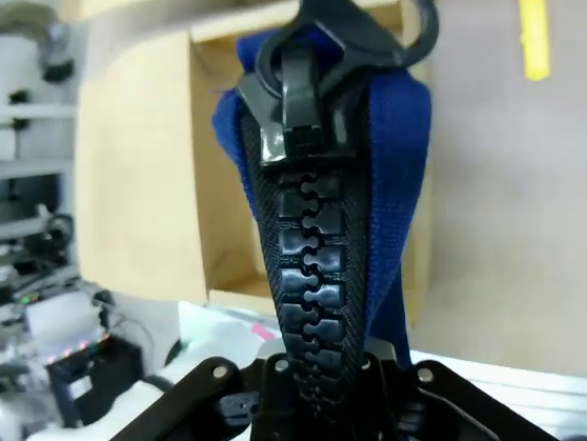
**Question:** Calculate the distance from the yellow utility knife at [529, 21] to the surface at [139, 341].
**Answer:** About 2.192 m

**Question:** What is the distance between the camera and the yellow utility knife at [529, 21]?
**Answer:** About 0.242 m

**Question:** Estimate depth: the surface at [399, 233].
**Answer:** About 0.093 m

